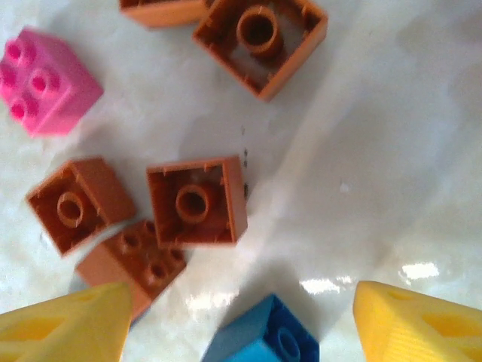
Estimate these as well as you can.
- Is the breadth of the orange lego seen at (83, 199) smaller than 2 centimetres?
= No.
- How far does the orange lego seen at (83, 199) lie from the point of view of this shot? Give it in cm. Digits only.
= 12.3
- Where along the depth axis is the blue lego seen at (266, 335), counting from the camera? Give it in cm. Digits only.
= 11.1
